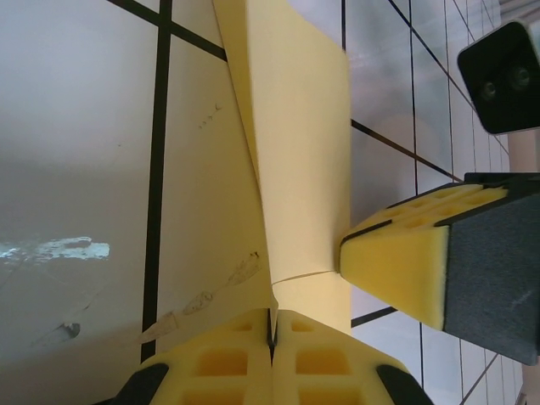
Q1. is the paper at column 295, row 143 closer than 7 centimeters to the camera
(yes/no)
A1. No

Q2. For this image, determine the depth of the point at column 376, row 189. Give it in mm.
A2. 190 millimeters

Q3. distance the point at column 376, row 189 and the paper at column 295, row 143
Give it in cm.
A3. 8.6 centimeters

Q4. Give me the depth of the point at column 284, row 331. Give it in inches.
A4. 3.1 inches

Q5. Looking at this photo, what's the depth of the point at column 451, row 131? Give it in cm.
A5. 31.9 centimeters

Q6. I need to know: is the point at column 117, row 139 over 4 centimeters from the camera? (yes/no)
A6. Yes

